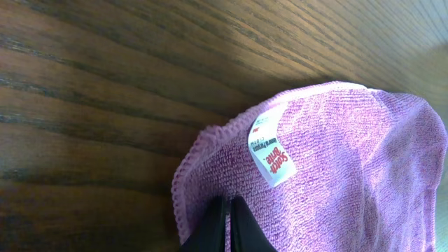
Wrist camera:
Find the real distance, not the image one, between the spot at pixel column 382, row 146 and the label near column 272, row 155.
Answer: about 11.4 cm
Is the spot at pixel column 308, row 70 located more distant from the camera compared to the label near column 272, row 155? Yes or no?
Answer: yes
Is the spot at pixel column 231, row 166 or the spot at pixel column 75, row 118 the nearer one?
Answer: the spot at pixel column 75, row 118
Which is the more distant of the spot at pixel column 155, row 211 and the spot at pixel column 308, row 69?
Answer: the spot at pixel column 308, row 69
